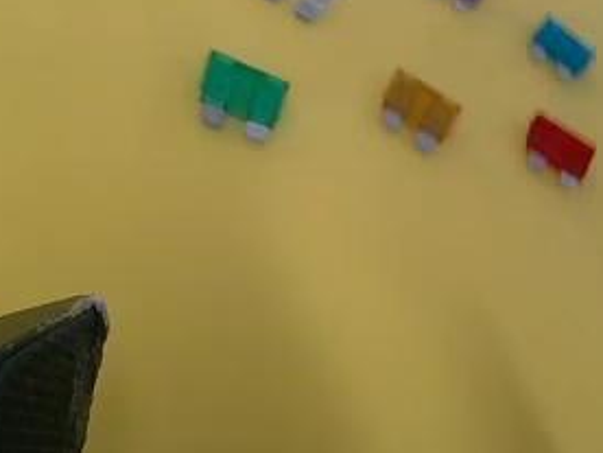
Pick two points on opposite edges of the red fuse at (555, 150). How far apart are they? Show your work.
True size ≈ 1.9 cm
Edge pixels: (528, 134), (588, 169)
Size in pixels = √((588 − 528)² + (169 − 134)²) = 69 px
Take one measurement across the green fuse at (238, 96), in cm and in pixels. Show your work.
True size ≈ 1.9 cm
Edge pixels: (200, 83), (283, 112)
Size in pixels = √((283 − 200)² + (112 − 83)²) = 88 px
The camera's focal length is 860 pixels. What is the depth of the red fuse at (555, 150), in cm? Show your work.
Depth = focal length × true size / size in pixels = 860 × 1.9 / 69 = 23.7 cm
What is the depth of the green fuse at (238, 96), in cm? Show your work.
Depth = focal length × true size / size in pixels = 860 × 1.9 / 88 = 18.6 cm
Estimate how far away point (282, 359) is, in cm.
15.4
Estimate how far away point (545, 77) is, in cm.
24.8
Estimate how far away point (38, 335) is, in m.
0.08
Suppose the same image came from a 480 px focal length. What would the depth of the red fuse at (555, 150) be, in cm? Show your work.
Depth = focal length × true size / size in pixels = 480 × 1.9 / 69 = 13.2 cm
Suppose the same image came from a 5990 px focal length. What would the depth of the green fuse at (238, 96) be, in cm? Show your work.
Depth = focal length × true size / size in pixels = 5990 × 1.9 / 88 = 129.3 cm
